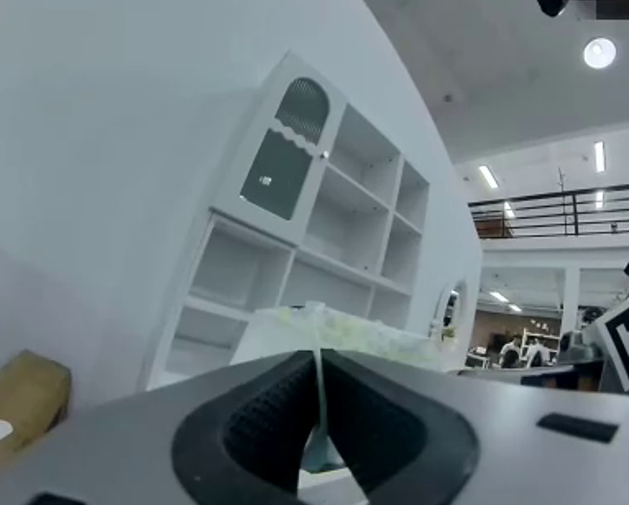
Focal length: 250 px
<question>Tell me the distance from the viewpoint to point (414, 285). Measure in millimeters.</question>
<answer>1172mm.</answer>
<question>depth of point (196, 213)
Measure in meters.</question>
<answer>0.812m.</answer>
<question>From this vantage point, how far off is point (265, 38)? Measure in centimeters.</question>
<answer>91.2cm.</answer>
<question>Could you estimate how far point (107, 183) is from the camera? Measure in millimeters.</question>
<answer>635mm.</answer>
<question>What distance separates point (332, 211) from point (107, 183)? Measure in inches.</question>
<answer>36.2in.</answer>
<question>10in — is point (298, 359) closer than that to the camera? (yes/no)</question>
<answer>Yes.</answer>
